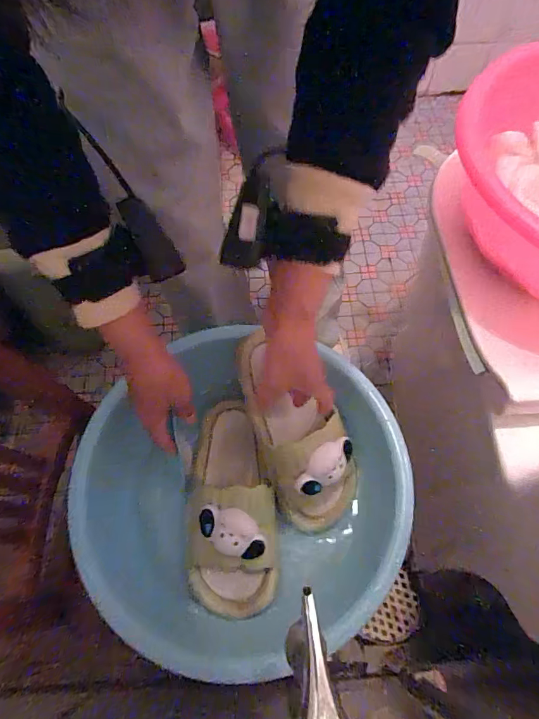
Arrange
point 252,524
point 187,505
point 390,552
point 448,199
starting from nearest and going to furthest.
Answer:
point 390,552
point 252,524
point 187,505
point 448,199

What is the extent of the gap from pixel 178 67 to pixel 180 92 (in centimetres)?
2.1

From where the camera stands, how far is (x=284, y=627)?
17.06 inches

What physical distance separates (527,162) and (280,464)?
494 millimetres

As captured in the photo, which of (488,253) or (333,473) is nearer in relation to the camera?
(333,473)

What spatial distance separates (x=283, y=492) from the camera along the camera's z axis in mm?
474

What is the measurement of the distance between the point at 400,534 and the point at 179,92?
1.615ft

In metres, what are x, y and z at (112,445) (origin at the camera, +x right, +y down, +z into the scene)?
(-0.172, 0.094, 0.449)

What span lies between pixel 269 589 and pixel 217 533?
85 millimetres

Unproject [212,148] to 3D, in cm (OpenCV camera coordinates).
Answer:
(-6.4, -23.8, 46.4)

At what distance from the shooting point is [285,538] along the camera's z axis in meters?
0.479

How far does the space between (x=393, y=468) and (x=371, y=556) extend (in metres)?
0.088

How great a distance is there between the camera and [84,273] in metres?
0.314

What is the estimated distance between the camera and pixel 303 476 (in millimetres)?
424

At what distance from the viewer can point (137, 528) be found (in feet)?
1.421

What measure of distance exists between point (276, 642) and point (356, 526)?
0.469 ft

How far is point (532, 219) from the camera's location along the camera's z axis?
15.99 inches

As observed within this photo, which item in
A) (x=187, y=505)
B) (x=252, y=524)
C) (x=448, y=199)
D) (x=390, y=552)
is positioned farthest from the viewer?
(x=448, y=199)

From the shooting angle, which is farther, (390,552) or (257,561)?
(257,561)

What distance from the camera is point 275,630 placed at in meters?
0.431

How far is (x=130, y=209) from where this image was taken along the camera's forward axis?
1.114 ft

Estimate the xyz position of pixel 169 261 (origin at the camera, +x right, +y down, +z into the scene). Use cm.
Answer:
(-8.6, -8.5, 35.5)
